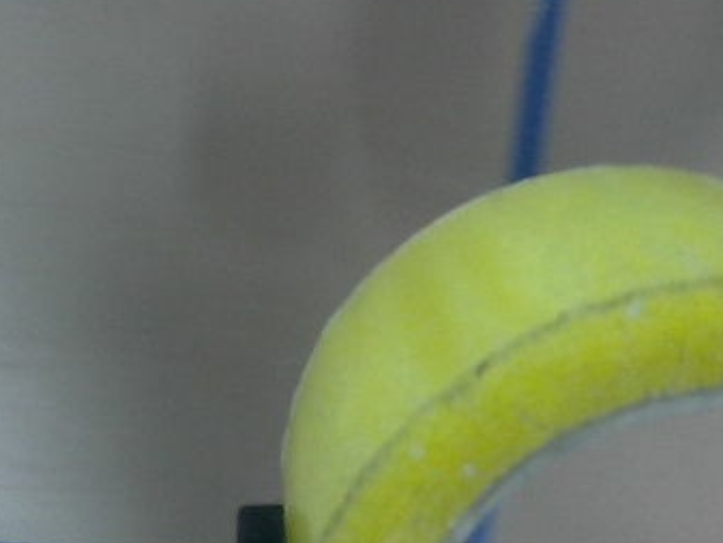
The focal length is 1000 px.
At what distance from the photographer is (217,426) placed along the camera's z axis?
30.2cm

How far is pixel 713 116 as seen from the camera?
0.995 ft

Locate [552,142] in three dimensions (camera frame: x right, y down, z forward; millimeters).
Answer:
(55, -37, 295)

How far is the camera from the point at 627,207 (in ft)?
0.475

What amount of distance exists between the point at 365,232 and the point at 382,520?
0.546ft

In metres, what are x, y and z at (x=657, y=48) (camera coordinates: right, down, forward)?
(0.084, -0.064, 0.291)

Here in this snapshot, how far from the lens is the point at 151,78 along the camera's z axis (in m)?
0.262

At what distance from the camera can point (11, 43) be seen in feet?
0.822

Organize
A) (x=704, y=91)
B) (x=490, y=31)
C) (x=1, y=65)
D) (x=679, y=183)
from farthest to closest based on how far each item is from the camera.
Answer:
(x=704, y=91)
(x=490, y=31)
(x=1, y=65)
(x=679, y=183)

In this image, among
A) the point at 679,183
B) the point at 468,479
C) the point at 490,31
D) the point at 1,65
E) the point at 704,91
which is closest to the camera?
the point at 468,479

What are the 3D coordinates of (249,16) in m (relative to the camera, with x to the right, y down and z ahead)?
(-0.030, -0.068, 0.262)

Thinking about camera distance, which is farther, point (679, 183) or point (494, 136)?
point (494, 136)

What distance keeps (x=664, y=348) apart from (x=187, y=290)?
7.12 inches

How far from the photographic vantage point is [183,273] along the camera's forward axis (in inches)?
11.13

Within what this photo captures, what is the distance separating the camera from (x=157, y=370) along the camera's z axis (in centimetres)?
29.1

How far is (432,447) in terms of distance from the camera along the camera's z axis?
12.7 cm

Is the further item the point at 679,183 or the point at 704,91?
the point at 704,91

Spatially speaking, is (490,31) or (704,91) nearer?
(490,31)

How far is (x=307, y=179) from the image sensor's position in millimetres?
281

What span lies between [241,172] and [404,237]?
0.052m

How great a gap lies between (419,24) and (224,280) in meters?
0.090

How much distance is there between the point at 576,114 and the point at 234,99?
0.325 ft

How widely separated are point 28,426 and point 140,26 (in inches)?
4.72
